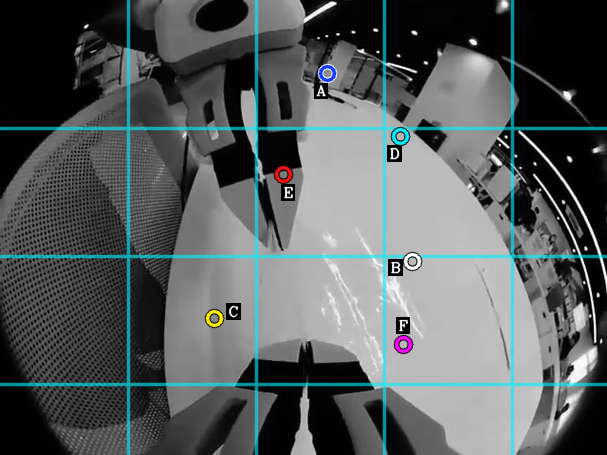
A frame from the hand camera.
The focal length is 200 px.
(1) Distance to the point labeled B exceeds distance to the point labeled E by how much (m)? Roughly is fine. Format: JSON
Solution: {"value_m": 0.16}
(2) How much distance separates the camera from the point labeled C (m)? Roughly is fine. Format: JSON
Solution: {"value_m": 0.15}
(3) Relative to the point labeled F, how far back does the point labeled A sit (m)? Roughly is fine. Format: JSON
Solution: {"value_m": 3.14}
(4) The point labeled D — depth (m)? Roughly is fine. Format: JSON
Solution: {"value_m": 0.84}
